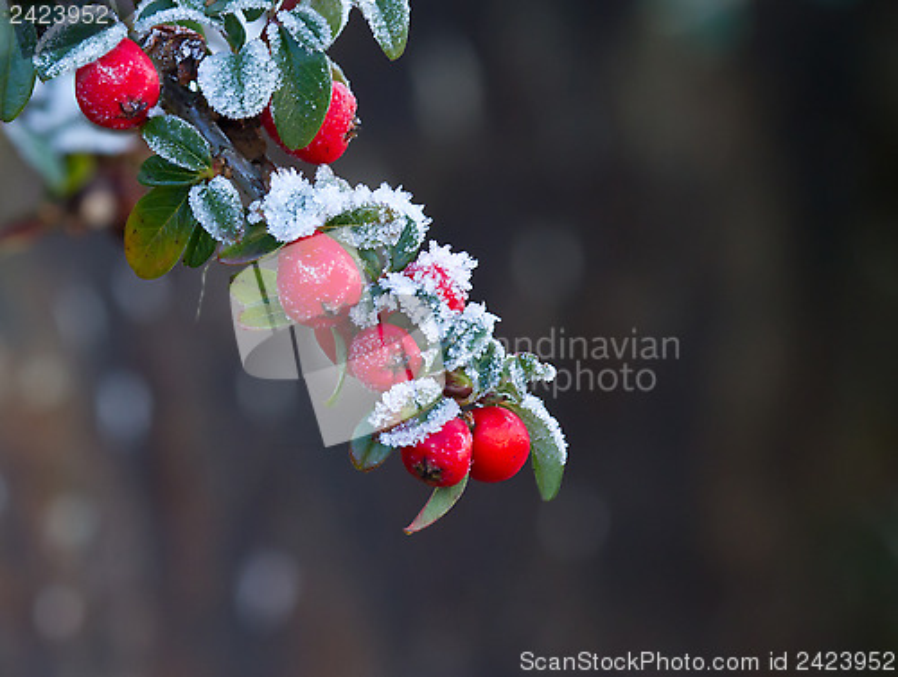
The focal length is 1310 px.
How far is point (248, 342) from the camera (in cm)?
12.6
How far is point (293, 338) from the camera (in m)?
0.12
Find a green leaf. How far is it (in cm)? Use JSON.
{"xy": [299, 90], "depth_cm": 11.2}
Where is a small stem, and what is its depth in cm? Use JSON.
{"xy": [212, 135], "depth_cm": 11.6}
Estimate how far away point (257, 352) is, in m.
0.12
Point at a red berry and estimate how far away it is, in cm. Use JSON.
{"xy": [327, 131], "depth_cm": 12.2}
